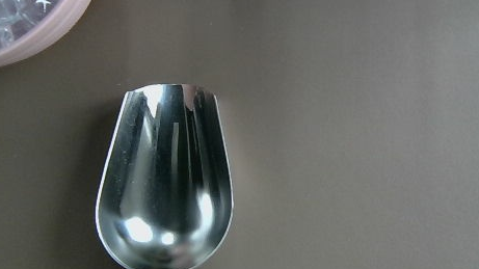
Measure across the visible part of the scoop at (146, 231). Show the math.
Physical size ~ 8.9 cm
Edge pixels: (95, 219), (215, 249)
Apparent size = sqrt((215 - 95)**2 + (249 - 219)**2) = 124 px
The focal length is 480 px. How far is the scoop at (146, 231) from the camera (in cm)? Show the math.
Depth = focal length * physical size / apparent size = 480 * 8.9 / 124 = 34.5 cm
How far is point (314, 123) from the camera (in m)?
0.40
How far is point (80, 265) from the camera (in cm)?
38.2
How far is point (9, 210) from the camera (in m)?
0.38
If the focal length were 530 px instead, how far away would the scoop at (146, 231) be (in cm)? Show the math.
Depth = focal length * physical size / apparent size = 530 * 8.9 / 124 = 38.0 cm
